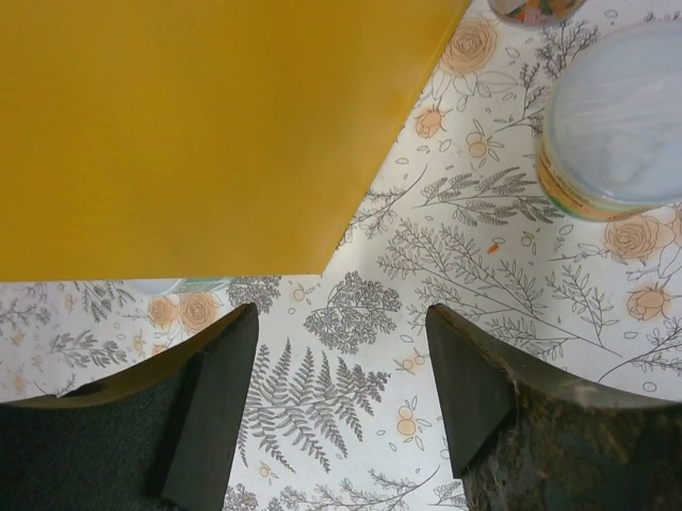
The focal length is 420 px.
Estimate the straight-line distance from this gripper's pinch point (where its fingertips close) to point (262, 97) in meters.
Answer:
0.087

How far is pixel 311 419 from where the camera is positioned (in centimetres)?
31.2

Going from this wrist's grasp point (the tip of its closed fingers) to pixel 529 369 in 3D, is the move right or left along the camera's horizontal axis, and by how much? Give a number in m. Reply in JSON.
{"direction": "right", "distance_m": 0.039}

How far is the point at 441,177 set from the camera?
0.281 metres

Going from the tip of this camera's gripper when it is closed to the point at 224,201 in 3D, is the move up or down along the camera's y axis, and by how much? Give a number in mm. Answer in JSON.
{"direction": "up", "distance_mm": 43}

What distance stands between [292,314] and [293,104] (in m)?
0.179

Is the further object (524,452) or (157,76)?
(157,76)

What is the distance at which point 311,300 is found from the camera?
12.37 inches

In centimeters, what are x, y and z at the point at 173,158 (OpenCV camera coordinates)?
(-5.8, -3.4, 14.0)

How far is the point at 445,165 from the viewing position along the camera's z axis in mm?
280

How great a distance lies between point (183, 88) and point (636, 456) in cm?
13.9

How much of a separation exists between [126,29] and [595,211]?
21.3 cm

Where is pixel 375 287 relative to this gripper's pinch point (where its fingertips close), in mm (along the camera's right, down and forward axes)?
(23, 1, 147)

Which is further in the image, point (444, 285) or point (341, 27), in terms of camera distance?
point (444, 285)

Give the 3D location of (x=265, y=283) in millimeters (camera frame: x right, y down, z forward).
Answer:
(-62, 18, 329)

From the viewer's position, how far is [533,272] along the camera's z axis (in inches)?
10.20

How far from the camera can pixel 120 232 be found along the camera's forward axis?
13.8 centimetres

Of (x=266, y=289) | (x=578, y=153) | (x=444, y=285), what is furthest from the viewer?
(x=266, y=289)

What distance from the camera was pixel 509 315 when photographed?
26.4 cm

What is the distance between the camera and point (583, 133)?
175mm

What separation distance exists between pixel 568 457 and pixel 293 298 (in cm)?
27.1

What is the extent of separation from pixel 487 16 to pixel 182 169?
0.235m

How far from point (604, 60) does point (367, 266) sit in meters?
0.180

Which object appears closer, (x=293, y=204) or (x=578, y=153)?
(x=578, y=153)

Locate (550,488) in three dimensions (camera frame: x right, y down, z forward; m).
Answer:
(0.033, 0.037, 0.066)

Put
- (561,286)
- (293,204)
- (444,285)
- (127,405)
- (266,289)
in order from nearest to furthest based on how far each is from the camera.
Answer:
1. (127,405)
2. (293,204)
3. (561,286)
4. (444,285)
5. (266,289)

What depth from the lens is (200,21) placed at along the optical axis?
0.121 meters
